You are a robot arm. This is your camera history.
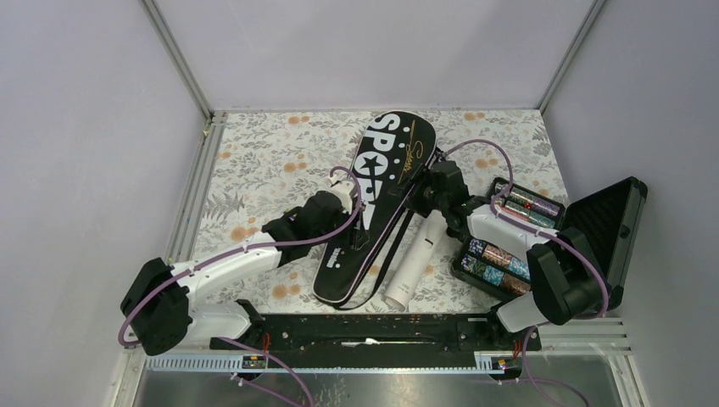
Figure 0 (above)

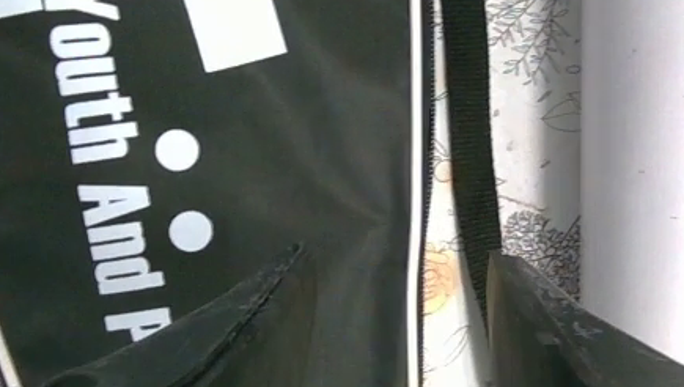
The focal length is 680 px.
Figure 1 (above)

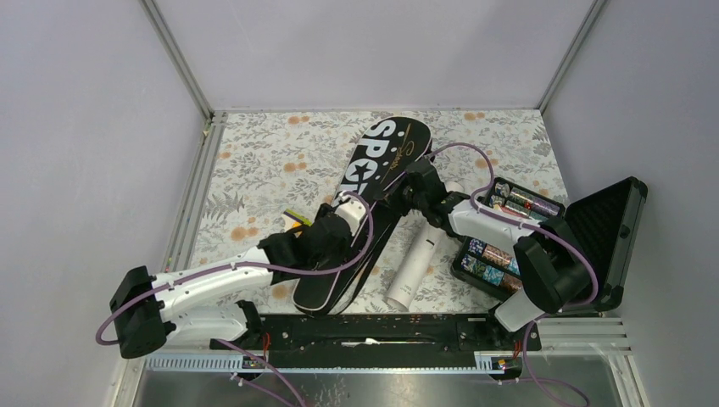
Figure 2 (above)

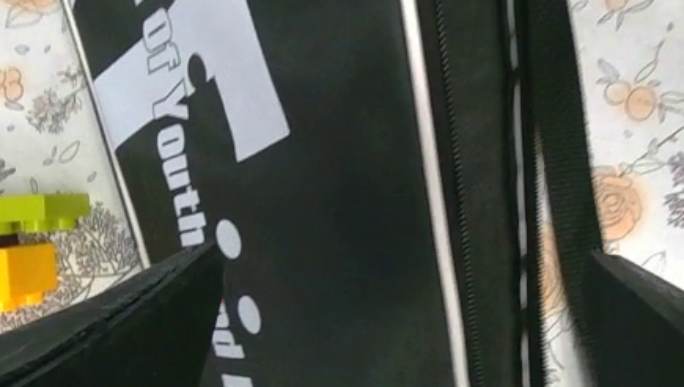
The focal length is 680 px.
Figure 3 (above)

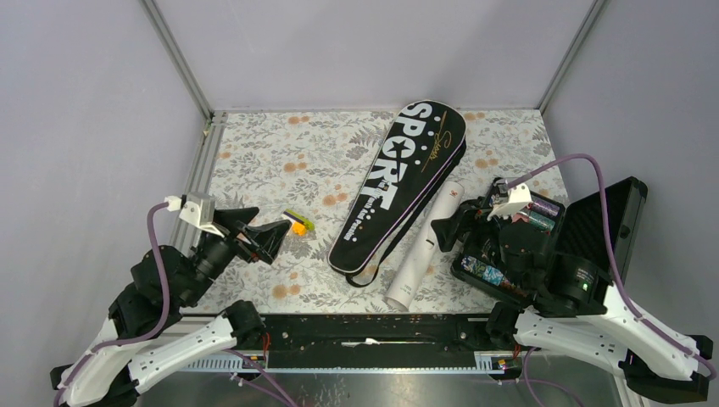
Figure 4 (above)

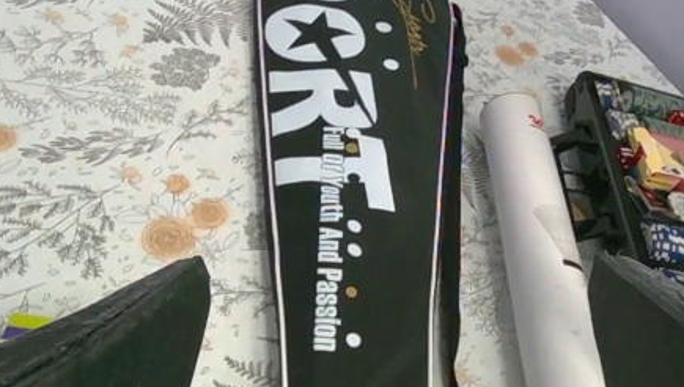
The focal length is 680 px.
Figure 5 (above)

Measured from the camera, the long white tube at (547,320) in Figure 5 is 521 millimeters away.
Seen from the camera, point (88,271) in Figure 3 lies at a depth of 288 millimeters.
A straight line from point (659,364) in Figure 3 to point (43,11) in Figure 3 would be 278 millimeters long.
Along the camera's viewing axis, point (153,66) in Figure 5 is 658 millimeters out.
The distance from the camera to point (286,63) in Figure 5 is 674 millimeters.
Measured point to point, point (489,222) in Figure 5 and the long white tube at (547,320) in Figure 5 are 146 millimeters apart.
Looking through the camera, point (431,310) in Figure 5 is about 527 millimeters away.
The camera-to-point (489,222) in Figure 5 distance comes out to 647 millimeters.
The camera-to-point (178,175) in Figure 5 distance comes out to 587 millimeters.
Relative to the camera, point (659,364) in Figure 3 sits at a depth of 101 millimeters.
